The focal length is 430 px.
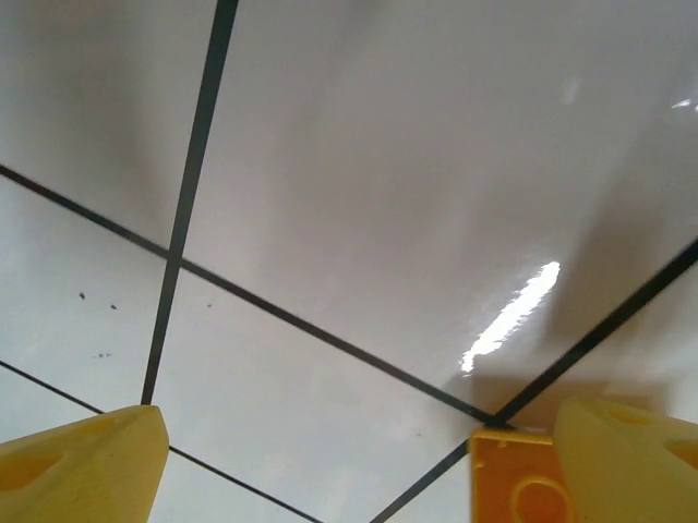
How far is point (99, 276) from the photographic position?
0.426 ft

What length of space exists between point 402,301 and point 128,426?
0.209 ft

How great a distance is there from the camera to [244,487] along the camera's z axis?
178 mm

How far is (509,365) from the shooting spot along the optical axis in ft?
0.352

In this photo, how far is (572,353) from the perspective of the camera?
0.101 meters

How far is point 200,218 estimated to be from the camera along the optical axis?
108 millimetres

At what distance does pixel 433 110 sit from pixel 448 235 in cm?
2.6

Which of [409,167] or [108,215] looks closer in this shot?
[409,167]

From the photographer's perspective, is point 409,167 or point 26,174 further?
point 26,174

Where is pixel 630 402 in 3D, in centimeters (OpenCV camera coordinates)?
(6.9, 3.3, 10.4)

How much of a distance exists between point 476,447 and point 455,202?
70 mm

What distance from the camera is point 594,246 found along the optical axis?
0.281 ft

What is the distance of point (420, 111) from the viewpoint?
3.17 inches

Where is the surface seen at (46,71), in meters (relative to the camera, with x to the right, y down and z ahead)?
(-0.068, -0.044, 0.096)

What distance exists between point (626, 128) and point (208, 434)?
0.527 feet

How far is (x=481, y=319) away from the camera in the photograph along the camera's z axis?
102 mm

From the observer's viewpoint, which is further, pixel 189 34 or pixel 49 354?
pixel 49 354

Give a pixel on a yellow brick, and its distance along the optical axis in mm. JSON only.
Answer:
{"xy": [521, 484], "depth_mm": 107}
